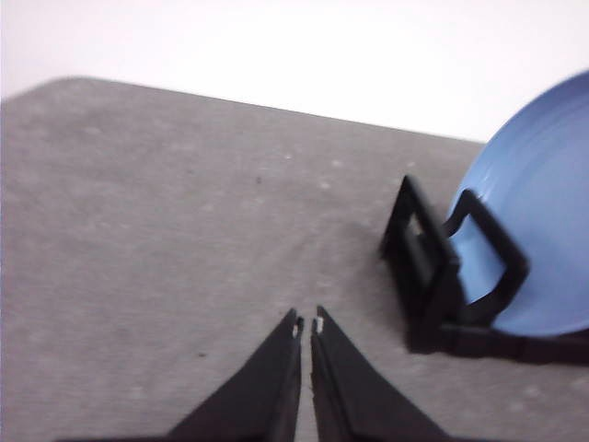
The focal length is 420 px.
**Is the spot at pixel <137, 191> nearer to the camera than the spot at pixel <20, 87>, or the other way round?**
the spot at pixel <137, 191>

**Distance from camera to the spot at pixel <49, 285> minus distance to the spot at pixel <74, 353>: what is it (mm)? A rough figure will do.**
40 mm

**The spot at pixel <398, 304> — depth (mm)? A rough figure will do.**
330 mm

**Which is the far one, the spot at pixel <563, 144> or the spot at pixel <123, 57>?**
the spot at pixel <123, 57>

